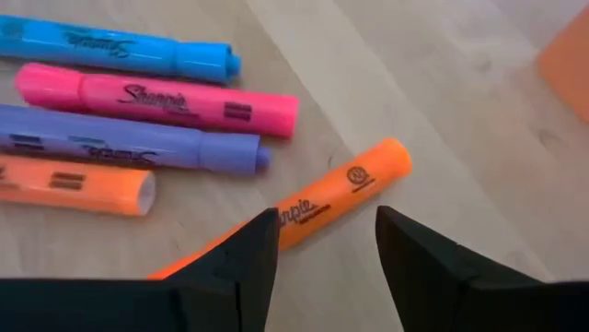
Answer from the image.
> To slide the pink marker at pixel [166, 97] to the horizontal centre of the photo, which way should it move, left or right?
Right.
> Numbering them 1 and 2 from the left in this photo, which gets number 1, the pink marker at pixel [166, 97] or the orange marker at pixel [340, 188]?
The pink marker.
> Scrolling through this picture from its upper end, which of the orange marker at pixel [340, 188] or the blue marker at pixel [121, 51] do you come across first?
The blue marker.
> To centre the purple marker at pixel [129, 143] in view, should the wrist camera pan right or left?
Left.
